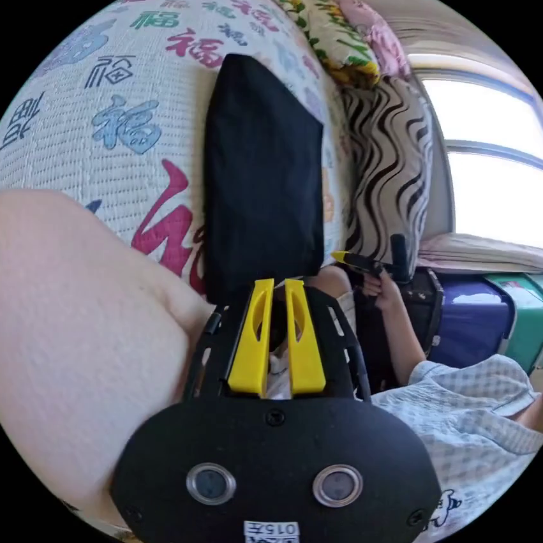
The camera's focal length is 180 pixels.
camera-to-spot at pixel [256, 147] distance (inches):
13
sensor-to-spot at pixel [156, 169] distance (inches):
8
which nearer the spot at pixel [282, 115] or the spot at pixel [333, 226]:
spot at pixel [282, 115]
